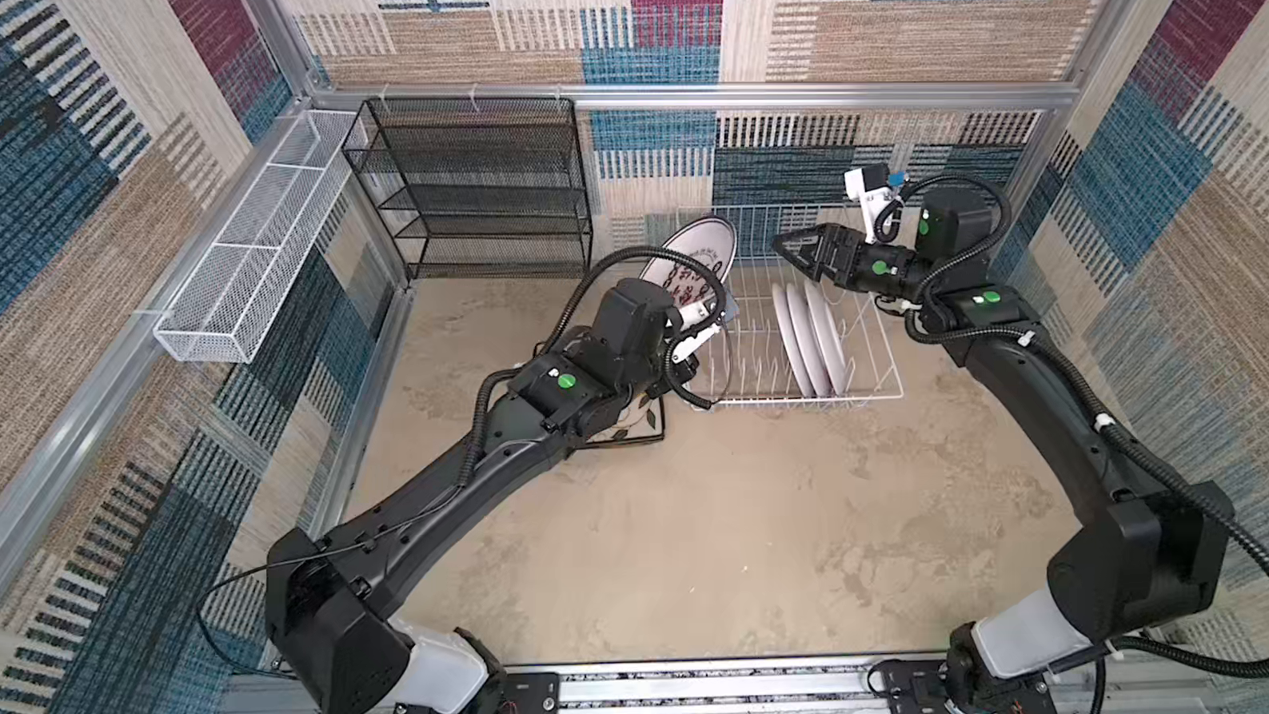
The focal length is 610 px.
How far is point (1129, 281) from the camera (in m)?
0.875
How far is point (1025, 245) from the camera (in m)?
1.126
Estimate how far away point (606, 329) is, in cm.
54.8
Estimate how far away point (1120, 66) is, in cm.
87.9
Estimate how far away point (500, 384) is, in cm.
52.8
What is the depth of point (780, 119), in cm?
103.1
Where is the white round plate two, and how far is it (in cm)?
(794, 353), 89.7 cm
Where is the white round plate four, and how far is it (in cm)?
(824, 322), 93.2 cm
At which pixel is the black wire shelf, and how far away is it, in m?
(477, 188), 1.121 m
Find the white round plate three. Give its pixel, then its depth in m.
(804, 327), 0.920 m
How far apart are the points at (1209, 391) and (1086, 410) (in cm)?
41.4
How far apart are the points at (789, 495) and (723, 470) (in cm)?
10.7
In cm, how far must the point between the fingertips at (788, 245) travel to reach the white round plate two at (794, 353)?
20.1
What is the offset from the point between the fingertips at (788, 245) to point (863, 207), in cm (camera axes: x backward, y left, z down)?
7.0, -7.2, -3.5
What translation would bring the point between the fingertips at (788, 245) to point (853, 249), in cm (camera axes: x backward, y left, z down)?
9.5, -5.3, 1.6
